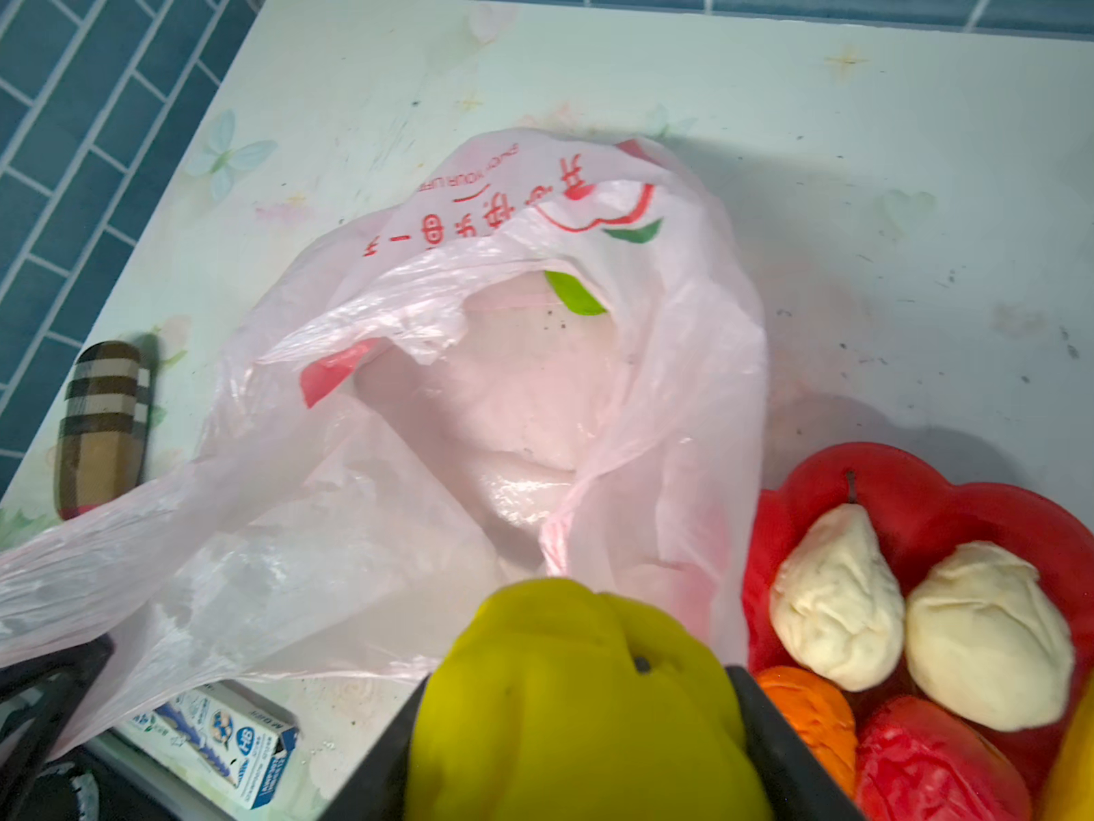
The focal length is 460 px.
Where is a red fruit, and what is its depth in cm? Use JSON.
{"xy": [933, 774], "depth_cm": 21.0}
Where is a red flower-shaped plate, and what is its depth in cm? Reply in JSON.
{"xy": [929, 514], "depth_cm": 25.9}
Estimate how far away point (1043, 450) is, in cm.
28.7
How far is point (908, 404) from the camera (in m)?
0.309
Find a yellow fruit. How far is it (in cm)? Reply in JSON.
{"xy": [605, 745], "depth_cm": 6.7}
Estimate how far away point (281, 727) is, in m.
0.326
